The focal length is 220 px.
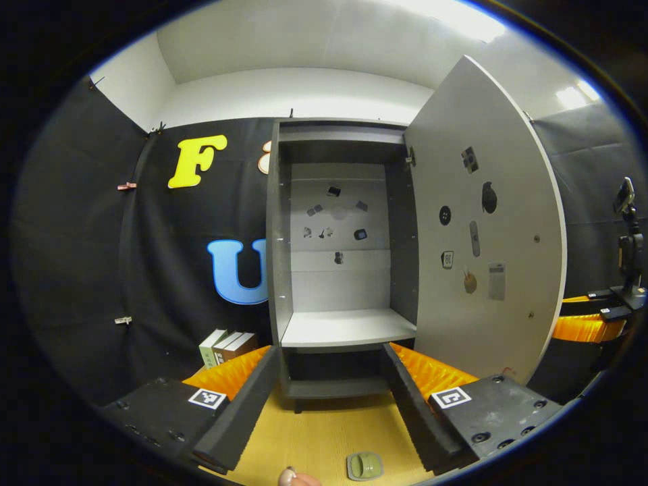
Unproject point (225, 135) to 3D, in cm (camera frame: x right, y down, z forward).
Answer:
(-51.2, -63.1, 90.1)

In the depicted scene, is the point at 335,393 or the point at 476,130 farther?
the point at 335,393

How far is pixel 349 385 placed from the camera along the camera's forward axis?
47.6 centimetres

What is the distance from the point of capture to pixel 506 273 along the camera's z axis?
0.693 ft

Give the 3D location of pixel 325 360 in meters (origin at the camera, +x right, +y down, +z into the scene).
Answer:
(0.001, 0.455, 0.636)

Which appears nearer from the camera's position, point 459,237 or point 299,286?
point 459,237

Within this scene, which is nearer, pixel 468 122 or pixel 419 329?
pixel 468 122

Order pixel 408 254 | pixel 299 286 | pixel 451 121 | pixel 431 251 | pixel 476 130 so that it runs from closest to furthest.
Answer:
1. pixel 476 130
2. pixel 451 121
3. pixel 431 251
4. pixel 408 254
5. pixel 299 286

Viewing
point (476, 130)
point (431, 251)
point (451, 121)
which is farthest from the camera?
point (431, 251)

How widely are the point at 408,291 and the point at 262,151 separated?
3.095ft

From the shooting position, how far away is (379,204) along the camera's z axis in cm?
80.9

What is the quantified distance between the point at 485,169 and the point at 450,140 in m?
0.123

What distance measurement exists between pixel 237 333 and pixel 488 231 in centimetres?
80.7

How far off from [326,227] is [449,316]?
0.553 metres

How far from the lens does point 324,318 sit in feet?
2.097

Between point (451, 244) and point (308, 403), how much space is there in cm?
66.6

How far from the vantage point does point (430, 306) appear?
1.370 ft

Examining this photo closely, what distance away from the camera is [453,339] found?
0.311 m

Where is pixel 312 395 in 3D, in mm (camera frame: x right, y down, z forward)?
(-32, 455, 436)

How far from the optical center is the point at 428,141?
405mm

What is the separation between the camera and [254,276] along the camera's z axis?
897 millimetres

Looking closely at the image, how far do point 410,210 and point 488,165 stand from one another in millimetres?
335

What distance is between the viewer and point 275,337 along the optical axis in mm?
457
